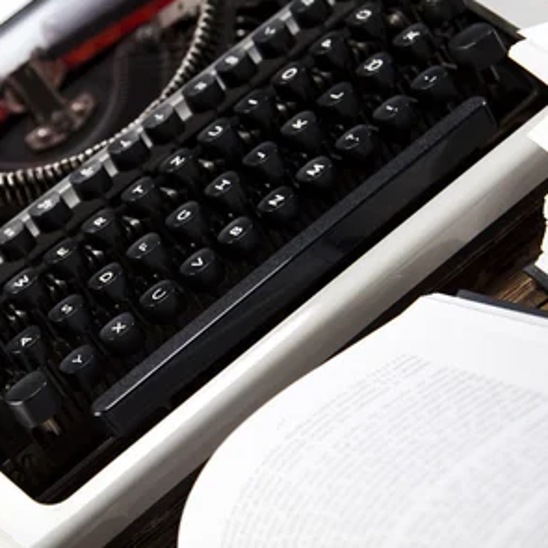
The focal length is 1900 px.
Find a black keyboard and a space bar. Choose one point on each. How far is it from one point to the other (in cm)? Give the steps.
Black keyboard: pixel (214, 218), depth ~ 63.8 cm
Space bar: pixel (296, 268), depth ~ 60.8 cm
Gap in the image plane ~ 2.9 cm
Depth gap = 63.8 - 60.8 = 3.0 cm
Straight-line distance = sqrt(gap in the image plane**2 + depth gap**2) = sqrt(2.9**2 + 3.0**2) = 4.2 cm
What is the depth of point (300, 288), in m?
0.611
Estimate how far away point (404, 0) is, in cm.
66.6
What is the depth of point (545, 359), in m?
0.527
